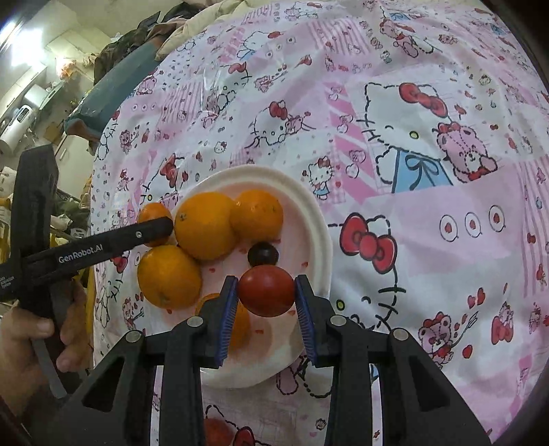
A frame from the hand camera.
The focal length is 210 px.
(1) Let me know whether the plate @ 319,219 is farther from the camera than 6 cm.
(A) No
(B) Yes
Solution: (B) Yes
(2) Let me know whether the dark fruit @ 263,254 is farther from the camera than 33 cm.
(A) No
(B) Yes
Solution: (A) No
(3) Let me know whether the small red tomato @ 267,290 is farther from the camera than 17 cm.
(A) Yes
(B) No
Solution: (B) No
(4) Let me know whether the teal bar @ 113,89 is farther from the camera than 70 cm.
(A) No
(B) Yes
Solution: (A) No
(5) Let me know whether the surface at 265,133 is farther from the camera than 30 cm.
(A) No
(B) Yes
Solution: (A) No
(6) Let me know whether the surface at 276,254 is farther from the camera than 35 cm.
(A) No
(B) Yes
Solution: (A) No
